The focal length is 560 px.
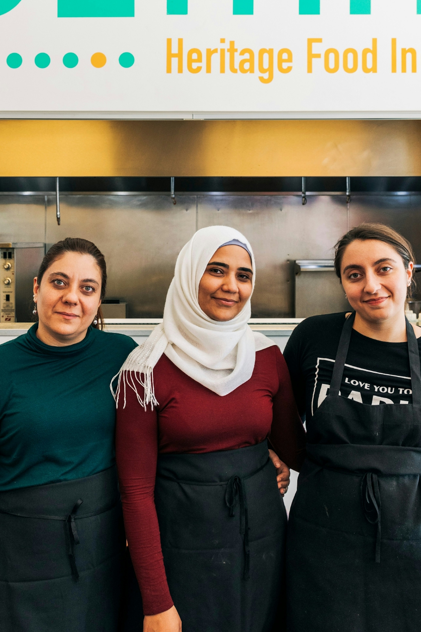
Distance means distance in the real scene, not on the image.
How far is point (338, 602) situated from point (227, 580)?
26 cm

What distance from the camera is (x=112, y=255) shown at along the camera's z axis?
4547 mm

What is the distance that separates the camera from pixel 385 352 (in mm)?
1342

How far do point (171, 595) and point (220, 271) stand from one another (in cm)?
75

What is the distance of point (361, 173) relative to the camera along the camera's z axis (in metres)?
3.71

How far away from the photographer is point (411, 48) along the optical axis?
1.89 m

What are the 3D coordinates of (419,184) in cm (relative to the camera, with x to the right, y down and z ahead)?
(156, -98, 401)

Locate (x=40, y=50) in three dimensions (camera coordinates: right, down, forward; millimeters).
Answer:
(-613, -959, 1954)

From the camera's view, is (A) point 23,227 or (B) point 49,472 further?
(A) point 23,227

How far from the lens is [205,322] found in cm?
131

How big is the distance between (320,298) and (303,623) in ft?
10.4

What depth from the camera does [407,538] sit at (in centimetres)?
130

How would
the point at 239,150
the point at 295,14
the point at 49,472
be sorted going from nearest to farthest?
the point at 49,472
the point at 295,14
the point at 239,150

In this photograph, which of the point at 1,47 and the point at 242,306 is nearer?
the point at 242,306

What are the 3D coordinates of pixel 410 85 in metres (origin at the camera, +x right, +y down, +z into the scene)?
(0.72, -0.83, 1.91)

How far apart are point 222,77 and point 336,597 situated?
1635 millimetres

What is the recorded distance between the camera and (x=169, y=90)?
195 centimetres

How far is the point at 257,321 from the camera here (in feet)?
9.77

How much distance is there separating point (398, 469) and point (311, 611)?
39cm

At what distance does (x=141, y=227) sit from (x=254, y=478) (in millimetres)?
3406

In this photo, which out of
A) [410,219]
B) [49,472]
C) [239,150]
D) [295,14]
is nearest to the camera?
[49,472]

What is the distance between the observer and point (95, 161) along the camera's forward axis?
12.4 ft

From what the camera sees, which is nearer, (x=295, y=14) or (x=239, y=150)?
(x=295, y=14)
